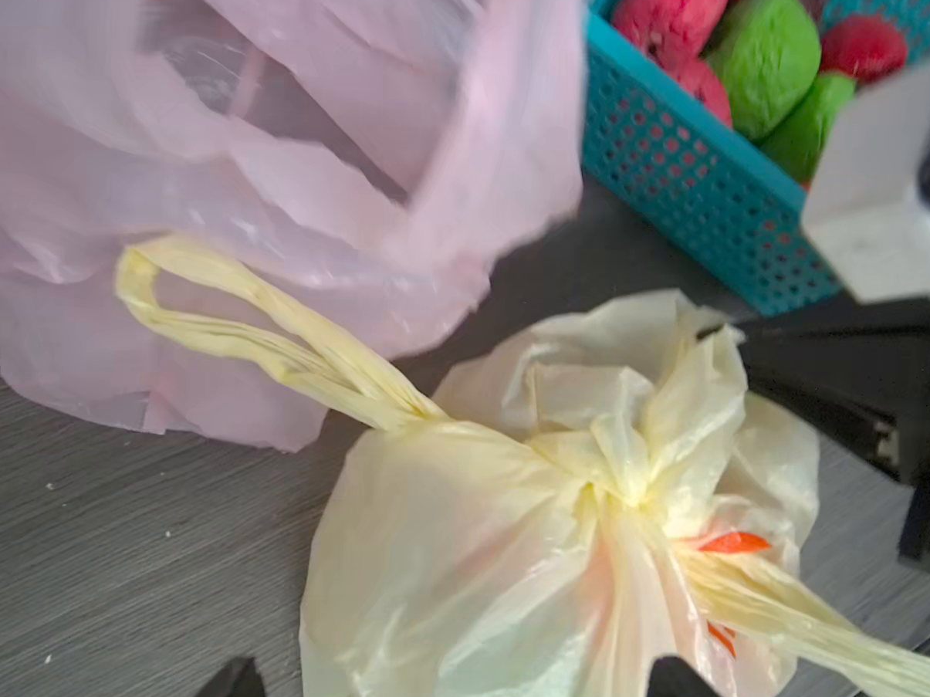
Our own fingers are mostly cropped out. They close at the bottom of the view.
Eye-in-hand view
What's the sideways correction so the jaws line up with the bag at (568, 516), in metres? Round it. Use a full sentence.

The side-to-side move that centers the gripper on the bag at (568, 516) is 0.04 m to the right.

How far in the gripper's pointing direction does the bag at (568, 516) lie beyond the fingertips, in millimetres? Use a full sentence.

The axial distance from the jaws to the bag at (568, 516) is 60 mm.

